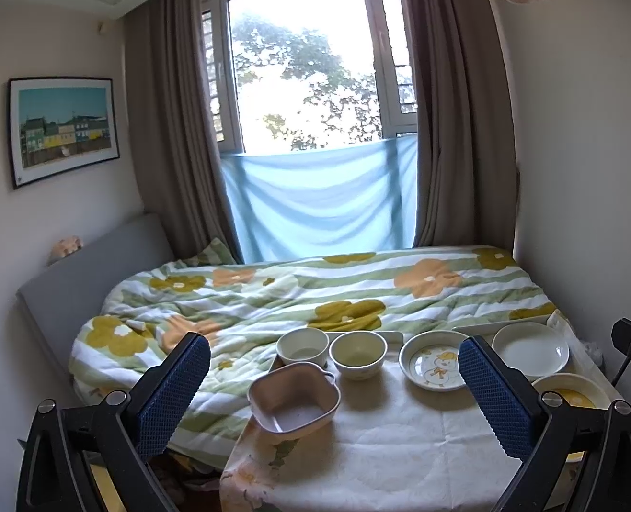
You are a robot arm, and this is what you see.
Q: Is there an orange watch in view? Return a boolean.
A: false
